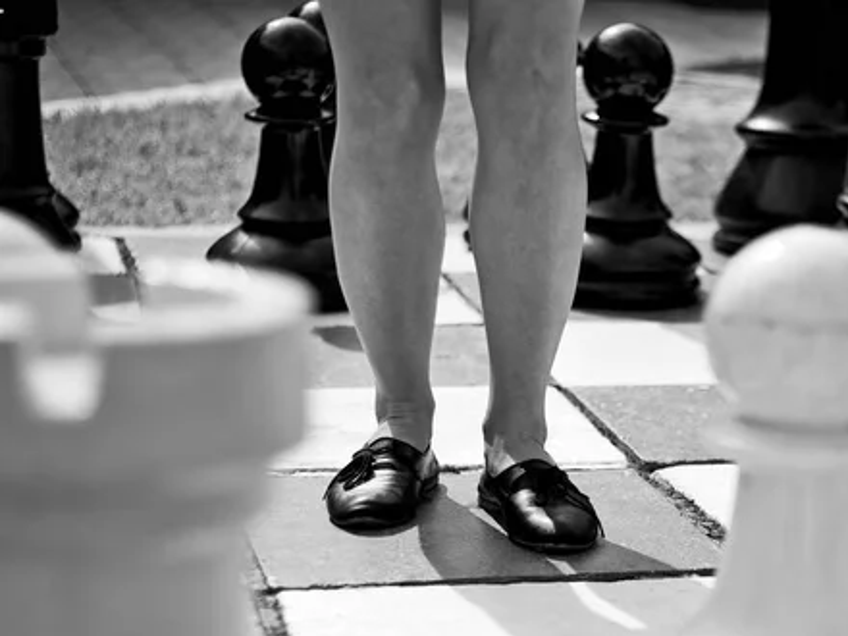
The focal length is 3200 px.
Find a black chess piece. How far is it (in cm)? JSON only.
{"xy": [288, 159], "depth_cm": 409.5}
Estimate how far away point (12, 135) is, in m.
4.070
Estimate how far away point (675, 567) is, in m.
2.997
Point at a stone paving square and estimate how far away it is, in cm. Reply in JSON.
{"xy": [471, 540], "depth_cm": 305.3}
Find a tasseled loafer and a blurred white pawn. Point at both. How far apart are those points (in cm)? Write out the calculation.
Tasseled loafer: at (540, 507), depth ≈ 301.8 cm
Blurred white pawn: at (783, 584), depth ≈ 235.4 cm
Offset across the image ≈ 20.0 cm
Depth offset = 301.8 - 235.4 = 66.4 cm
Total distance = √(offset across the image² + depth offset²) = √(20.0² + 66.4²) = 69.3 cm
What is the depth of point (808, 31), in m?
4.416
